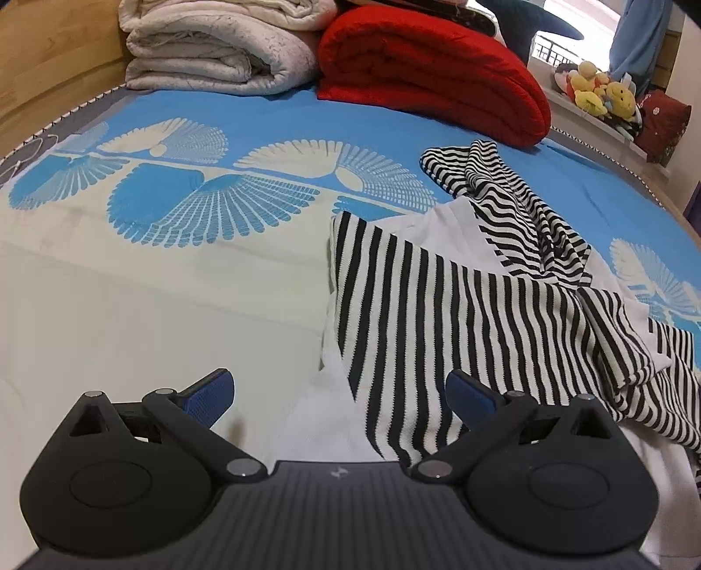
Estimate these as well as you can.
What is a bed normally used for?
It is used for sleeping or resting on.
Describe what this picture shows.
A black two-fingered gripper is in front of a striped garment lying on a bed with a blue and white sheet, with folded bedding and soft toys in the background.
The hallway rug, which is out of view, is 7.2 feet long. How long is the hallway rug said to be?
7.2 feet
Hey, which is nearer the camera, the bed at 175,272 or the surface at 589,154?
bed at 175,272
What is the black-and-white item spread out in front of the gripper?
It is a striped garment.
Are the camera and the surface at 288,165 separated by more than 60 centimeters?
no
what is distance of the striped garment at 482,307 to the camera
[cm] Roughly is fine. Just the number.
28
